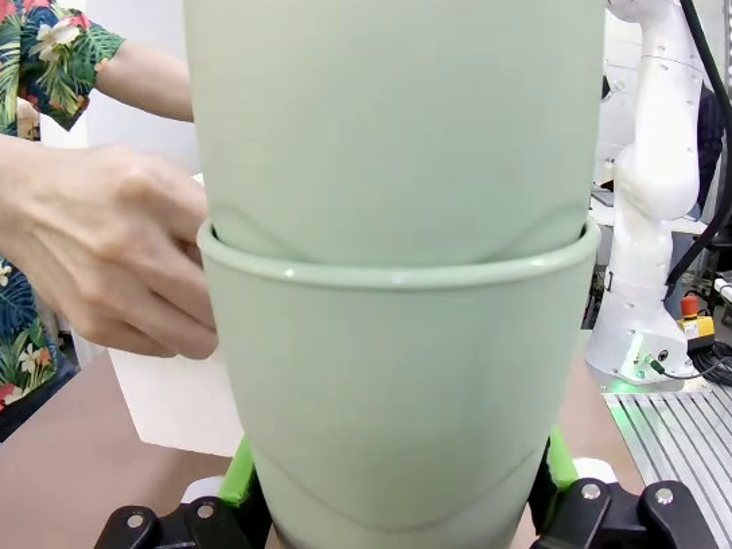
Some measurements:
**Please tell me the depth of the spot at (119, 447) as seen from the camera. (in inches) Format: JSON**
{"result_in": 15.5}

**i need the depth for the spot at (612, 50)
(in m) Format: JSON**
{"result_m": 2.846}

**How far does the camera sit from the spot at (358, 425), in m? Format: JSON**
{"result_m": 0.075}

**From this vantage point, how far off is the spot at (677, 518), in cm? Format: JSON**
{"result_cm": 7.7}

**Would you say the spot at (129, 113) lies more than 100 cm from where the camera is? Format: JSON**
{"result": true}

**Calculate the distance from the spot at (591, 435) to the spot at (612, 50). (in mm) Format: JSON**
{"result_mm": 3316}

